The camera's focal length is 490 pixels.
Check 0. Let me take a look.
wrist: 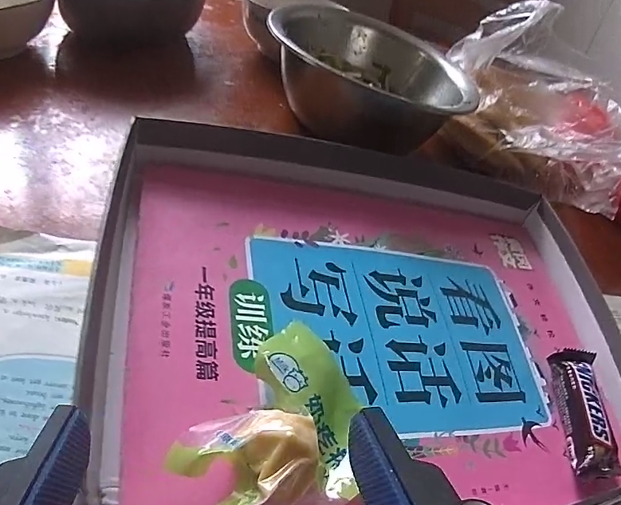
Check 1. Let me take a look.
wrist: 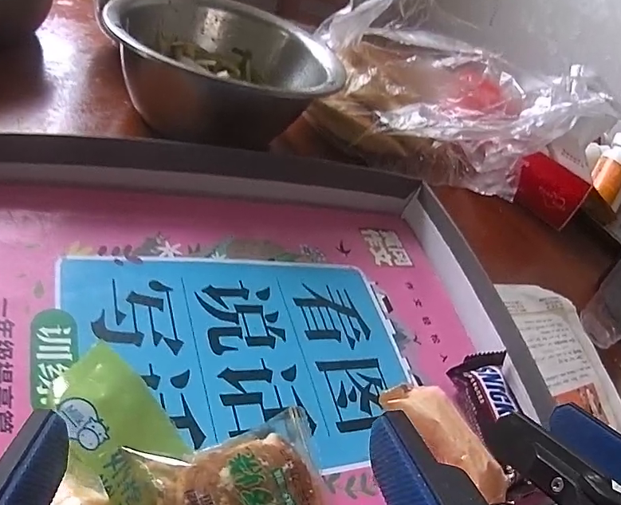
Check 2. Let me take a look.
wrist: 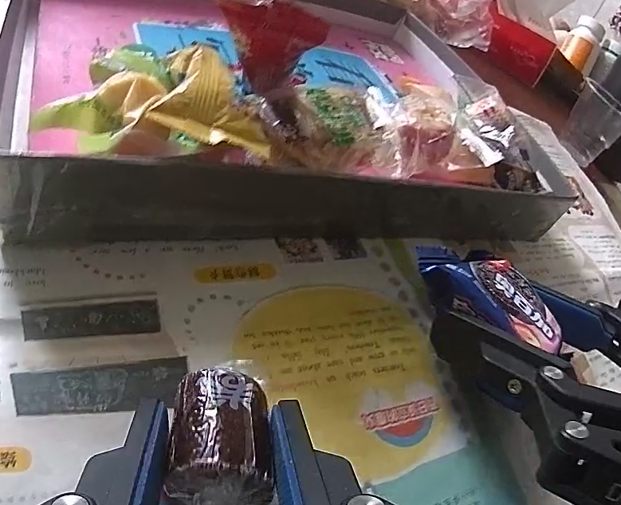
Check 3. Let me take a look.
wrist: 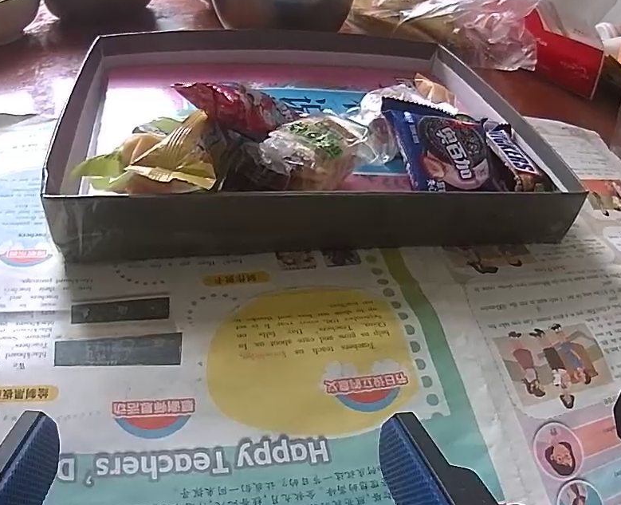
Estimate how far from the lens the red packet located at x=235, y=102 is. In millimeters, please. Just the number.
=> 228
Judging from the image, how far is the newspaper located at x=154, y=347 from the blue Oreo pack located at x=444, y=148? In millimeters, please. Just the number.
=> 186
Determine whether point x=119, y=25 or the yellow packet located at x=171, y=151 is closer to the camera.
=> yellow packet located at x=171, y=151
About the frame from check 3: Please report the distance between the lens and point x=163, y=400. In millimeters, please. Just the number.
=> 175
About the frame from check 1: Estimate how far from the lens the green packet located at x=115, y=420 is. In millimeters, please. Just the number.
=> 146
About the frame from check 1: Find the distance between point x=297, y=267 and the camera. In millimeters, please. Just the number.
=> 268
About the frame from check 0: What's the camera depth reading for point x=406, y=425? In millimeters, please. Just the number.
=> 213
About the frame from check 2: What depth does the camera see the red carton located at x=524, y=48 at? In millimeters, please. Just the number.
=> 518
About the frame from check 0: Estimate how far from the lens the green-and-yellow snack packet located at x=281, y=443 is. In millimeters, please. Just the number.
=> 156
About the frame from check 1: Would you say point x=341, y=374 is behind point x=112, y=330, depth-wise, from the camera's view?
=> Yes
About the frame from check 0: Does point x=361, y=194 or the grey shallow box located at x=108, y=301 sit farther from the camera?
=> point x=361, y=194
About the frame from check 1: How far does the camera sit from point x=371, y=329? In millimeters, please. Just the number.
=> 260
